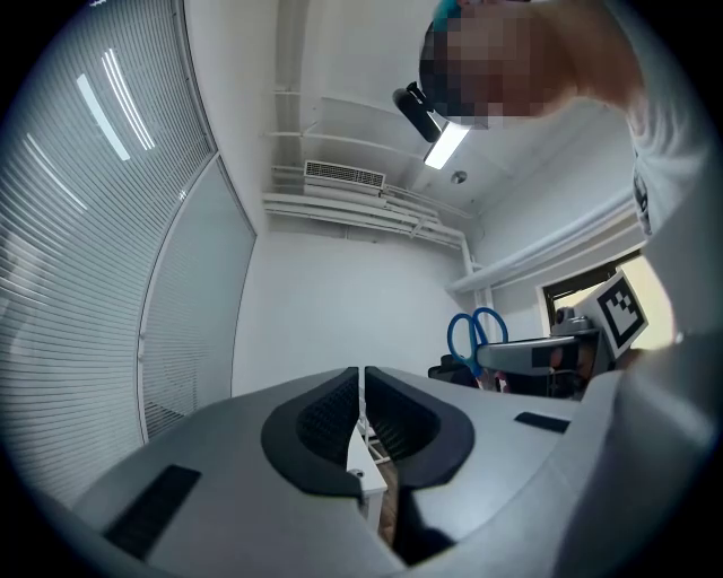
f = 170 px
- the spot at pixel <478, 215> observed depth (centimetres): 230.2
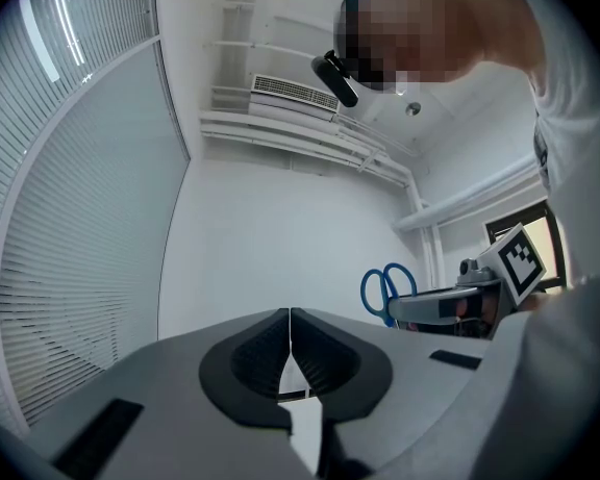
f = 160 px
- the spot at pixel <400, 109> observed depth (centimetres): 159.2
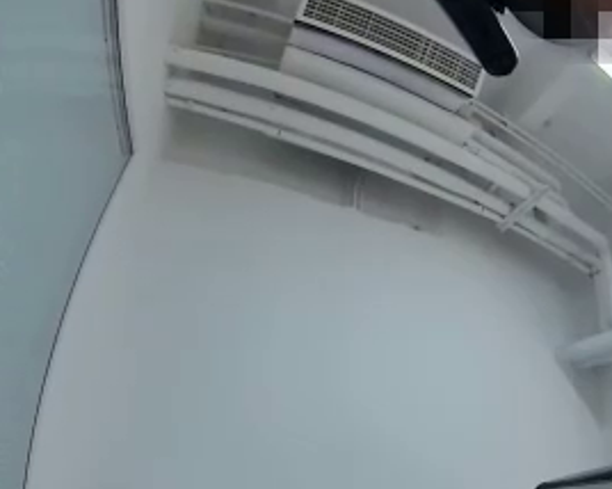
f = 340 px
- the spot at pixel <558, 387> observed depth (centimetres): 175.2
